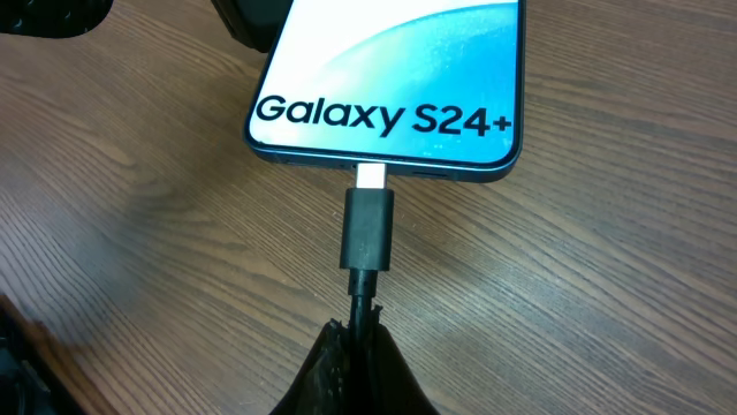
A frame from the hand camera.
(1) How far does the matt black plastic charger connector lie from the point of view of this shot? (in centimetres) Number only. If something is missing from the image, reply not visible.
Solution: 9.0
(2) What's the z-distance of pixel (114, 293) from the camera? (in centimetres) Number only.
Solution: 37.1
